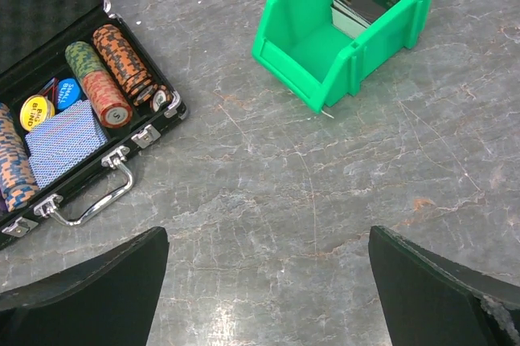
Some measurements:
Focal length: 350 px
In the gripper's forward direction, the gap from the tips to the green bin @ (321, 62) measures 31.0 centimeters.
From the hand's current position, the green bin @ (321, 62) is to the right.
